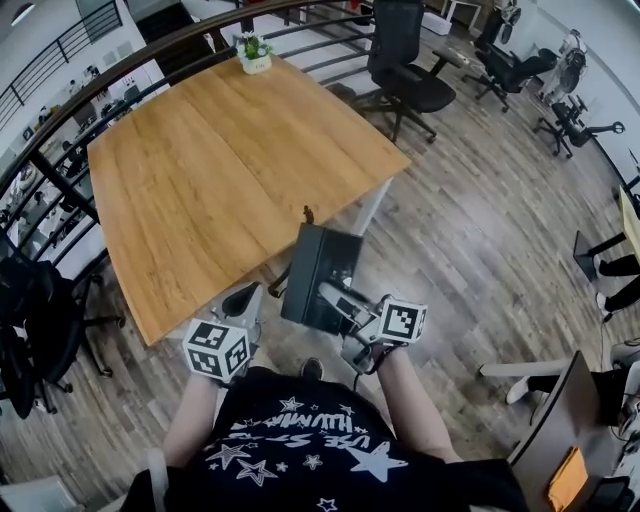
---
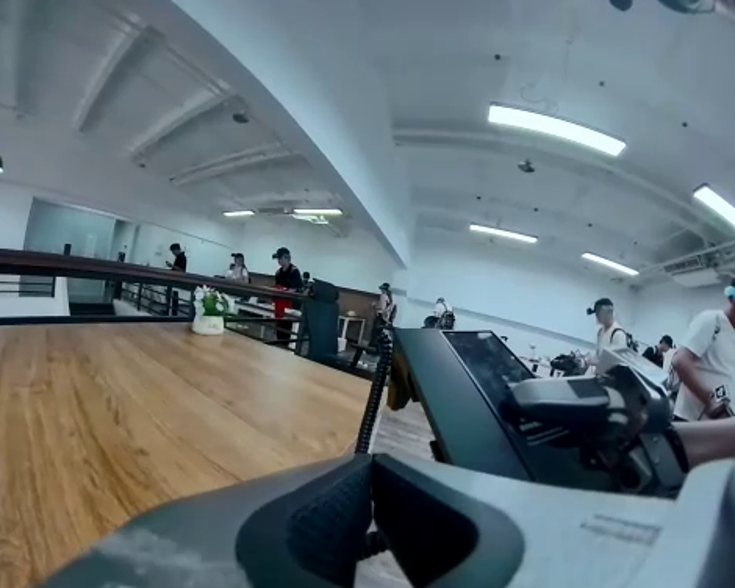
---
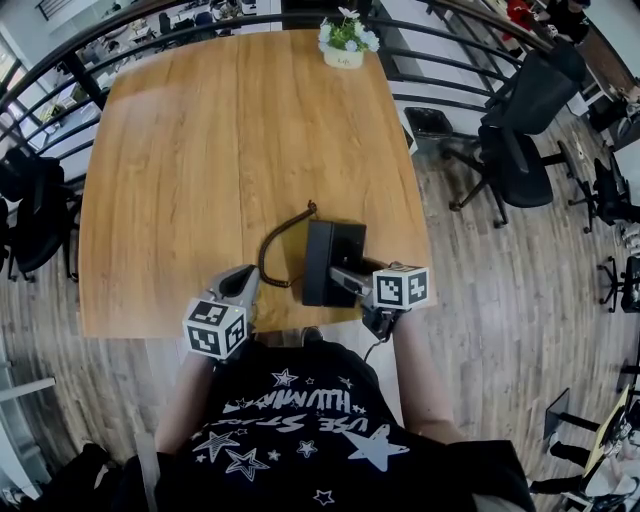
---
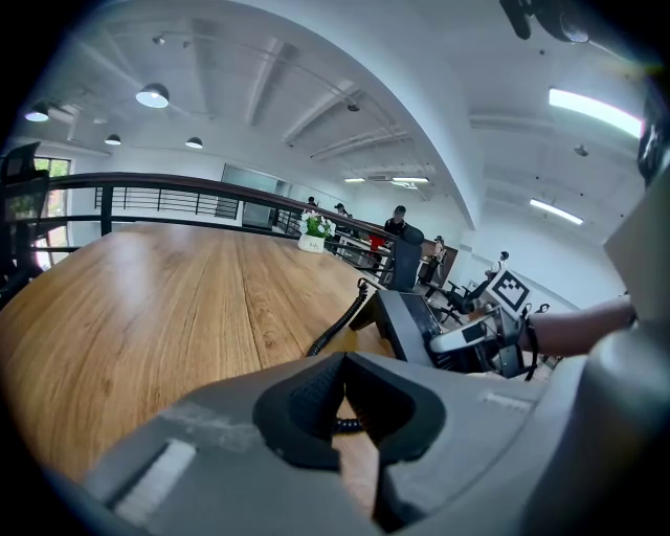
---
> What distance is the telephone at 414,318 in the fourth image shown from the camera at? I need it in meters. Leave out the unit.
0.22
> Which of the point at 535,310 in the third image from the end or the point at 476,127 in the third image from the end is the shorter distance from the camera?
point at 476,127 in the third image from the end
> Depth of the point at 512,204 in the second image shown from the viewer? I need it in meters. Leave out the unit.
3.59
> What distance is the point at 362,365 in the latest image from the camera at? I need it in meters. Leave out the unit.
0.08
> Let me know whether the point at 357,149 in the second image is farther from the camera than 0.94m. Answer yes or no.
yes
